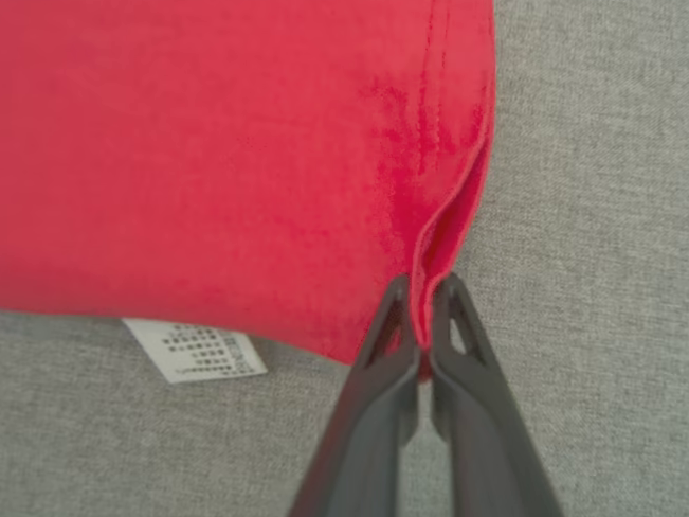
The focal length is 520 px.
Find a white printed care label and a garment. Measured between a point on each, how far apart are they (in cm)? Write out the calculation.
White printed care label: pixel (196, 354), depth ≈ 13.7 cm
Garment: pixel (111, 84), depth ≈ 15.0 cm
Difference across the image ≈ 8.1 cm
Depth difference = 15.0 - 13.7 = 1.3 cm
Total distance = √(difference across the image² + depth difference²) = √(8.1² + 1.3²) = 8.2 cm
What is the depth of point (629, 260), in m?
0.157
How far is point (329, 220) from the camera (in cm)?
13.9
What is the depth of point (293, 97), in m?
0.149
